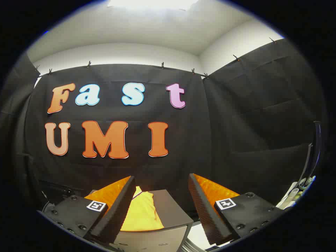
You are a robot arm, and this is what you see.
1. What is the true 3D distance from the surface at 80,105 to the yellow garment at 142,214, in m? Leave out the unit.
1.068
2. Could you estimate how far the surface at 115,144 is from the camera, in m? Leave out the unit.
0.851
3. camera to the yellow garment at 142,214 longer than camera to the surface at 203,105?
No
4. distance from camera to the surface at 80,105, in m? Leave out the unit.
0.813
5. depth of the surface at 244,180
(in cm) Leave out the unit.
72.8
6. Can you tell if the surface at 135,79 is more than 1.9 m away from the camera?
No
